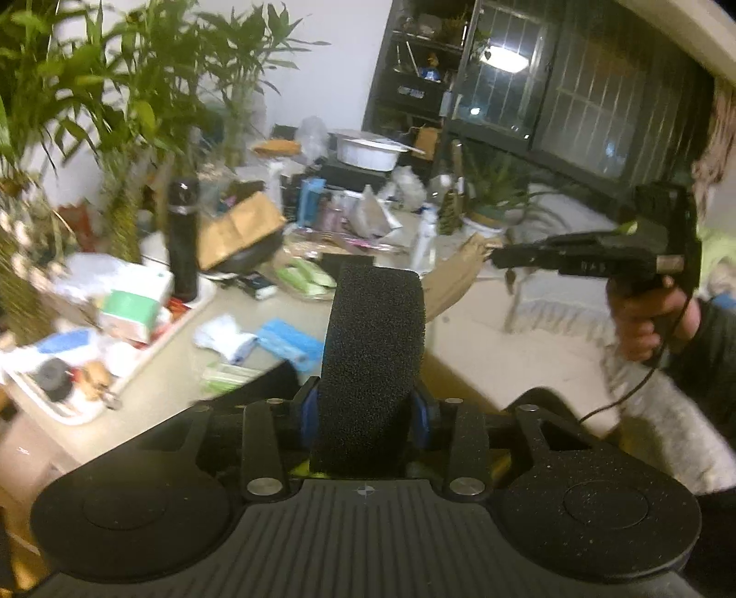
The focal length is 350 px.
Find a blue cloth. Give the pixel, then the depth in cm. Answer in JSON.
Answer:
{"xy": [290, 345], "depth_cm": 52.6}

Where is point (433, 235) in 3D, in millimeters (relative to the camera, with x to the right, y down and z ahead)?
(155, -158, 750)

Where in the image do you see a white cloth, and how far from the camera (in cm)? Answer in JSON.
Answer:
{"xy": [226, 338], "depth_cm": 47.7}

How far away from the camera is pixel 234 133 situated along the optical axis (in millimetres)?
808

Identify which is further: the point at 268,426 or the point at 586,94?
the point at 586,94

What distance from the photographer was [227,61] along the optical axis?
0.614 m

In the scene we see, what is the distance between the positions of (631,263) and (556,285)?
130.6 centimetres

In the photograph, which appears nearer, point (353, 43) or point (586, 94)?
point (353, 43)

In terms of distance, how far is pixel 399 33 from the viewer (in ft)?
3.722

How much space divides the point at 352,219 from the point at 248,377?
64.5 cm

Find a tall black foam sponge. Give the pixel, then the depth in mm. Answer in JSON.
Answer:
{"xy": [373, 350], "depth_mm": 117}

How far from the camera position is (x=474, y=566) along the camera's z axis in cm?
3.8

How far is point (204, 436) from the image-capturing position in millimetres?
73

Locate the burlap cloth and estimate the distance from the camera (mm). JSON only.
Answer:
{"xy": [456, 276], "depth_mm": 268}

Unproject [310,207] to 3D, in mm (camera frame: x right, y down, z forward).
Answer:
(-151, -273, 915)

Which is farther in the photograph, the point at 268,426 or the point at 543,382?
the point at 543,382

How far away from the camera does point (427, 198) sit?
1.358 metres

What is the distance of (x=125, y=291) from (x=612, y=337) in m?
1.855

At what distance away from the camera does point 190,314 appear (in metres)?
0.536

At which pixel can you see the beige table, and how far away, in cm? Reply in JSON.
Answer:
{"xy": [300, 310], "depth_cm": 64.0}

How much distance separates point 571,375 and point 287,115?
5.858ft

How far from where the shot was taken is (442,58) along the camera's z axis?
119.8 cm
